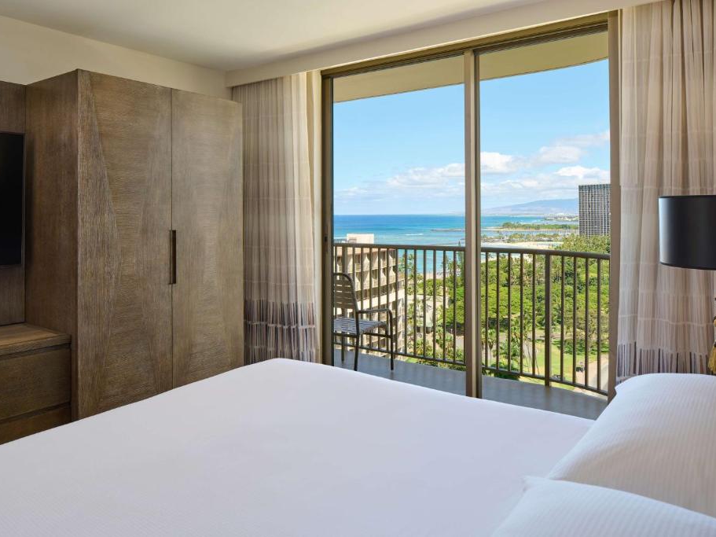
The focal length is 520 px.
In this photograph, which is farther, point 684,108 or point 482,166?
point 482,166

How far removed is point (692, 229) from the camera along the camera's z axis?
186 centimetres

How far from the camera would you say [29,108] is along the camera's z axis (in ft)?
10.5

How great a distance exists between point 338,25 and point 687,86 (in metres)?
1.99

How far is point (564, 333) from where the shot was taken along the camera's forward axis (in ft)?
12.0

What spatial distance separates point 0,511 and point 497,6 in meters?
3.14

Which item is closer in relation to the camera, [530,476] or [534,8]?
[530,476]

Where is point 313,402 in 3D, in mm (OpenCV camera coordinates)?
(-160, 487, 1910)

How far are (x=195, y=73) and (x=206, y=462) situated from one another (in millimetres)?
3554

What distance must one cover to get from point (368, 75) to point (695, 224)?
2683 millimetres

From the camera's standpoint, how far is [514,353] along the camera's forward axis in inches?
153

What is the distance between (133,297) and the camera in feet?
10.5

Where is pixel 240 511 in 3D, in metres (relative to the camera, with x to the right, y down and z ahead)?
(-0.27, 0.56, 1.20)

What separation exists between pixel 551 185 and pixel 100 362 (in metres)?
2.88

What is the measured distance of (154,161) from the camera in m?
3.29

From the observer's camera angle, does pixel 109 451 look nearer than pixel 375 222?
Yes

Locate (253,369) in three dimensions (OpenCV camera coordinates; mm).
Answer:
(-455, 443, 2294)

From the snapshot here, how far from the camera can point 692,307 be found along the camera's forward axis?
2.51 metres

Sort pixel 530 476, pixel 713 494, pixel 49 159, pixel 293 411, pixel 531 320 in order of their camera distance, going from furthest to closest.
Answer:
pixel 531 320, pixel 49 159, pixel 293 411, pixel 530 476, pixel 713 494

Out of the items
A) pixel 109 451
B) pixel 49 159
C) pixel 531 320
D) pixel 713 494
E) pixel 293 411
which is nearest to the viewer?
pixel 713 494

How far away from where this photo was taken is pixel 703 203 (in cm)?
182

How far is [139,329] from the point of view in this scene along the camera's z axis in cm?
325

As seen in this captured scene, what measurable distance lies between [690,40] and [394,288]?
2.62 meters
